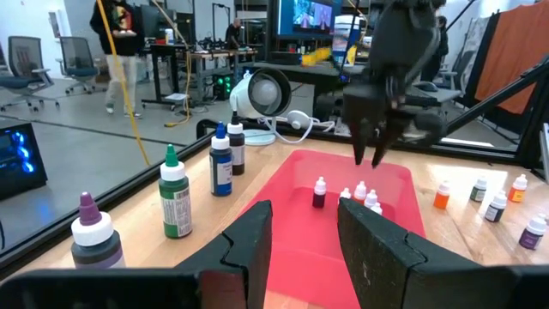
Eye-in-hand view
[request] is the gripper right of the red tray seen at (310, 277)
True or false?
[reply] False
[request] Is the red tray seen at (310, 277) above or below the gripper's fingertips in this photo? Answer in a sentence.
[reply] The red tray seen at (310, 277) appears below the gripper's fingertips in the photo.
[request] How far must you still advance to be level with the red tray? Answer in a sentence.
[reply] In the pointing direction, the distance still to close between the jaws and the red tray is 11.2 centimetres.
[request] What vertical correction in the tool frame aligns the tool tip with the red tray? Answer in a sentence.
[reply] The gripper-frame vertical offset from the gripper line to the red tray comes out to 14.1 centimetres down.
